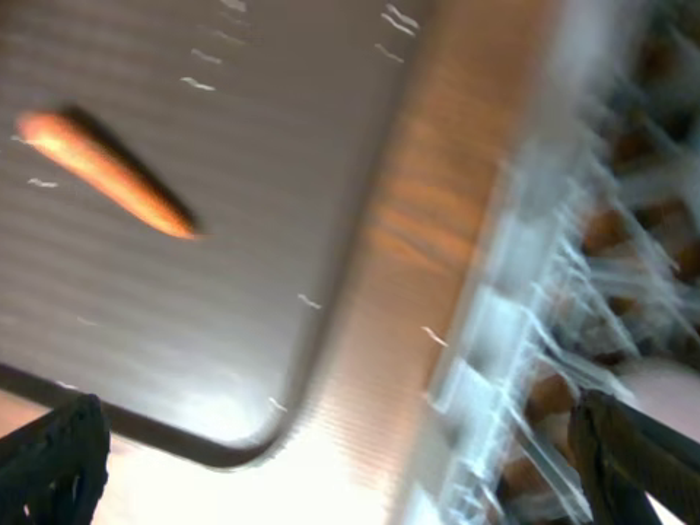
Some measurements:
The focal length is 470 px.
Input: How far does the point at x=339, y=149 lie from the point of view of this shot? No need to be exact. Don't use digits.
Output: thirty-one centimetres
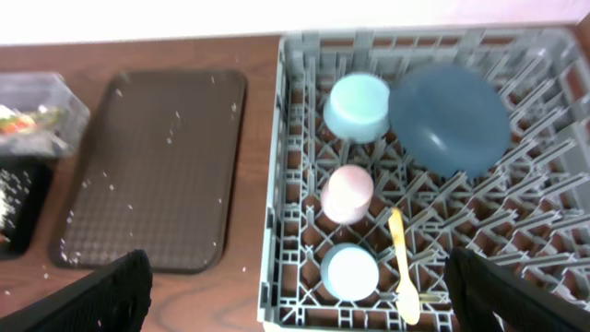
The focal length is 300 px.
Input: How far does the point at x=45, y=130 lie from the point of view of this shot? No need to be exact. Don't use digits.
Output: fifty-four centimetres
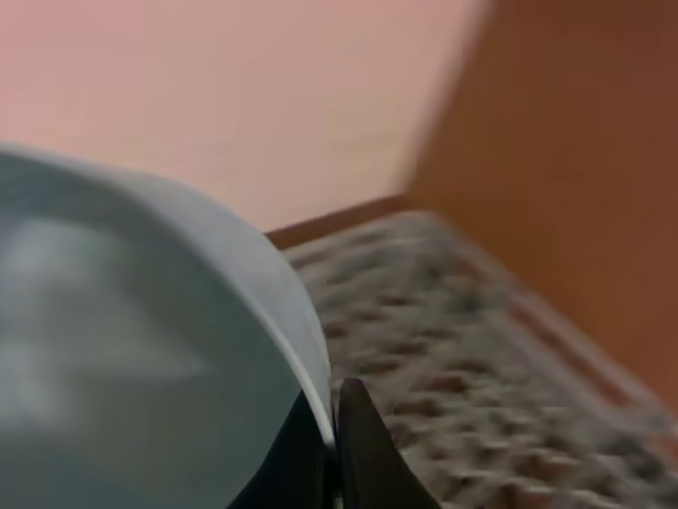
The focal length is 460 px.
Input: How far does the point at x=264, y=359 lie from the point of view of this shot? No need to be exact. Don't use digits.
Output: twelve centimetres
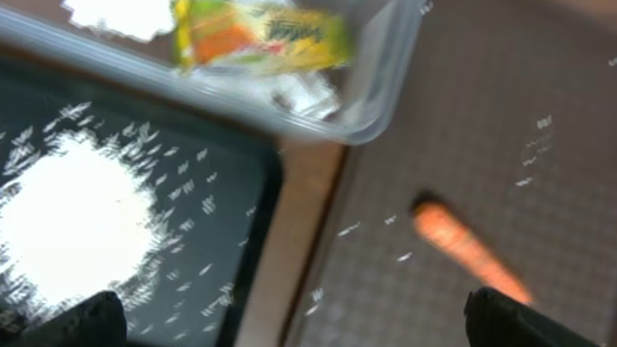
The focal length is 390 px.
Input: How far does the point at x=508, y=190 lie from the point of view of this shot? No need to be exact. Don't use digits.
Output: thirty-five centimetres
